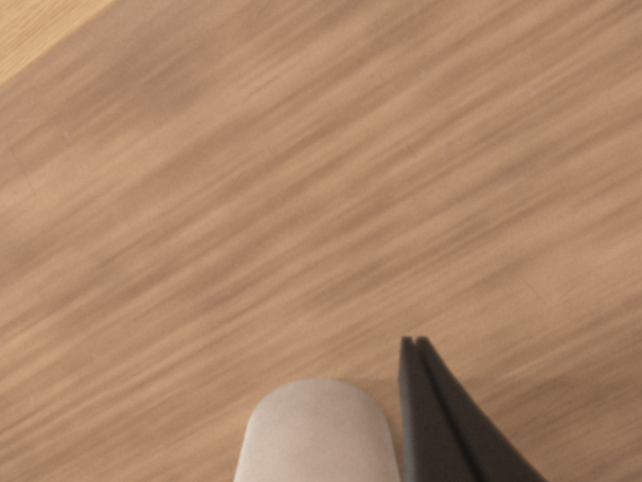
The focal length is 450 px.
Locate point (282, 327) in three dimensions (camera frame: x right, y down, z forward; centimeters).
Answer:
(-1.8, 4.1, 21.1)

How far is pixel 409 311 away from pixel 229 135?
0.112m

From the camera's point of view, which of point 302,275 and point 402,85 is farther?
point 302,275

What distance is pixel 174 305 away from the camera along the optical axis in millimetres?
208

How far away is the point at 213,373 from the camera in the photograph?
0.218 metres

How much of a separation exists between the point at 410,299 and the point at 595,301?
8.5cm

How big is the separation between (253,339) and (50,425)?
114mm

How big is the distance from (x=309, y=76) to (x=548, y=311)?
0.493 feet

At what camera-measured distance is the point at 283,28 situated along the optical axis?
17.5cm

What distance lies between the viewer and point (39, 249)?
0.201 metres

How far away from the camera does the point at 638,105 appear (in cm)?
18.3

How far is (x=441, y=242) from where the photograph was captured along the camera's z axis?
199 millimetres

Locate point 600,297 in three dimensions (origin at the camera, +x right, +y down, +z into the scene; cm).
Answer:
(12.8, 2.6, 20.6)

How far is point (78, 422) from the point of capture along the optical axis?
22.6 cm

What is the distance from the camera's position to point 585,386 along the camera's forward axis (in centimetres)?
21.9

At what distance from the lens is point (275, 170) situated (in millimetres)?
191

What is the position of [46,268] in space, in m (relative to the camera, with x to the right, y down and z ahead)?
(-0.124, 0.012, 0.204)

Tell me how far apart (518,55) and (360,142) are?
71mm

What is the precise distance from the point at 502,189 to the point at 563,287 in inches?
2.19
